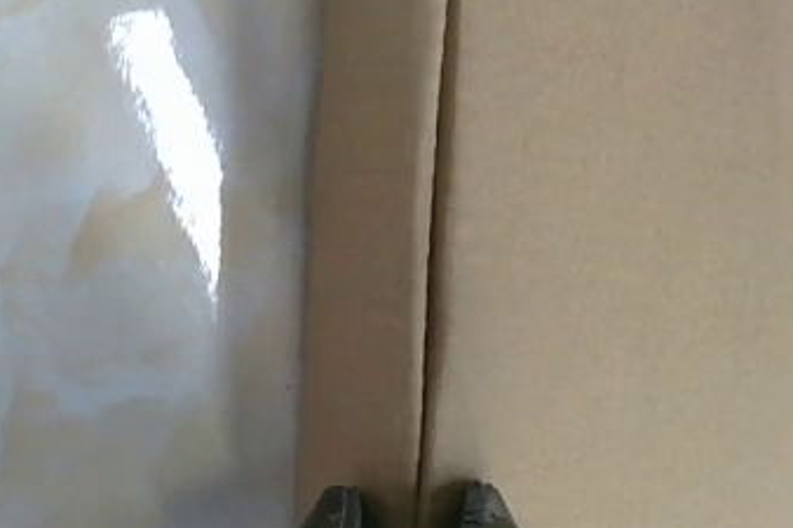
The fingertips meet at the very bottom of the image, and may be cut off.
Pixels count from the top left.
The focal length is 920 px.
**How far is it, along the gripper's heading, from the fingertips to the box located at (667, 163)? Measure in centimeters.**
~5.6 cm

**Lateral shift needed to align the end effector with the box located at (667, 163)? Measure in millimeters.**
right: 44 mm

